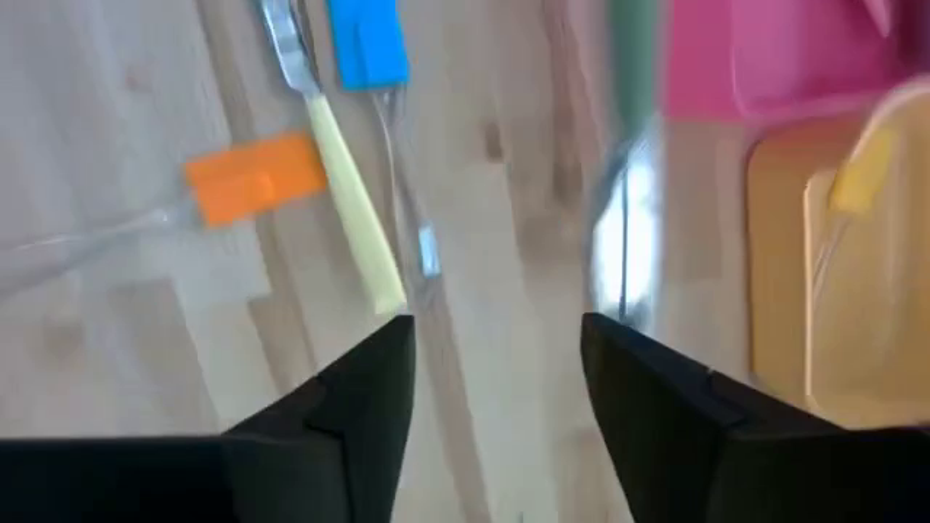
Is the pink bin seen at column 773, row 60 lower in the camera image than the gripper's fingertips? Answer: No
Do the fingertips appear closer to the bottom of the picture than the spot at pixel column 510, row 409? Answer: No
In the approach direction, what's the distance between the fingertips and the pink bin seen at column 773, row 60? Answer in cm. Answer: 20.6 centimeters
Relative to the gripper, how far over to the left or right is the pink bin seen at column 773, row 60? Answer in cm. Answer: Right: 17.4 centimeters
